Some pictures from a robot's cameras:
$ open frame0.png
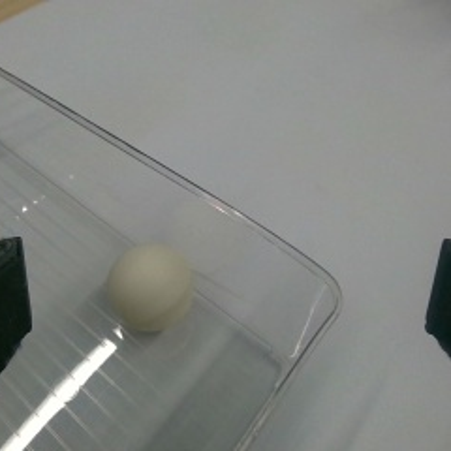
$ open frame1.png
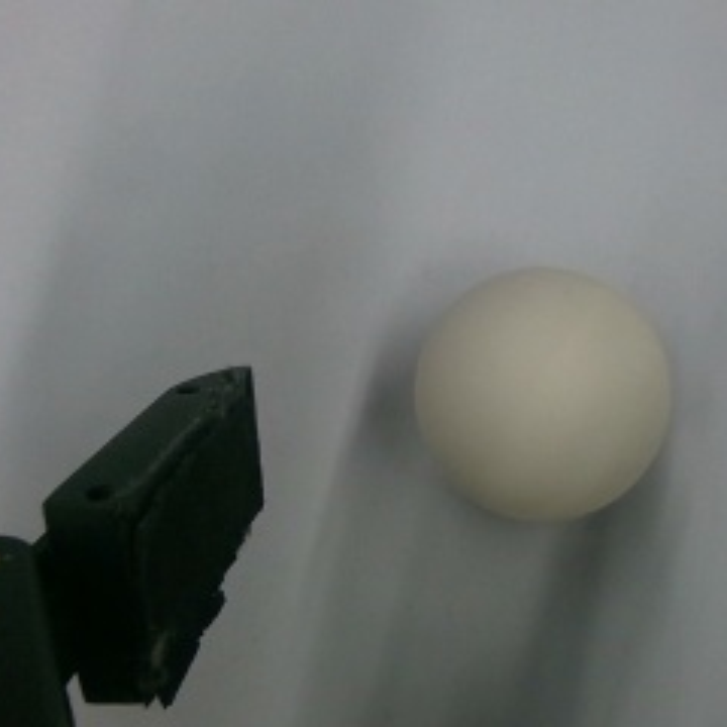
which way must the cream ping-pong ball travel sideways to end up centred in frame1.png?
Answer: left
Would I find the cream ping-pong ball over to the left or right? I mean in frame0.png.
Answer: left
